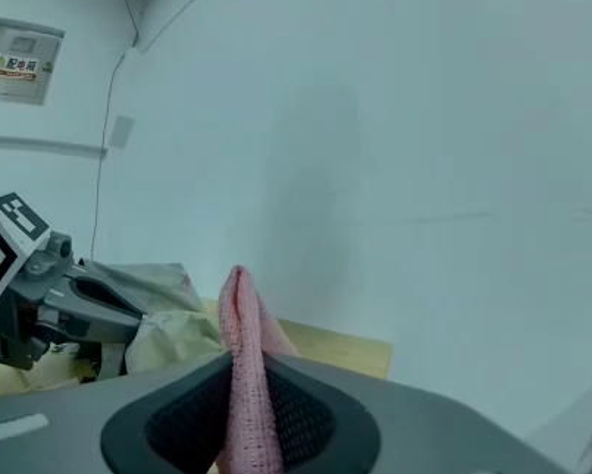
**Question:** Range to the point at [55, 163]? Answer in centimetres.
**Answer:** Its depth is about 69.5 cm.

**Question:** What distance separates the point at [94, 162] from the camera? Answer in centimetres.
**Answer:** Maybe 88.8 cm.

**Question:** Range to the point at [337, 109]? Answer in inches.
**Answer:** 18.5 in.

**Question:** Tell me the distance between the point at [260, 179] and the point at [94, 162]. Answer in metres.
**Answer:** It comes to 1.099 m.

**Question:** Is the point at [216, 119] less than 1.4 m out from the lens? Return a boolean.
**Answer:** true

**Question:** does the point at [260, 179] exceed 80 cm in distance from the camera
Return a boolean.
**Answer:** false

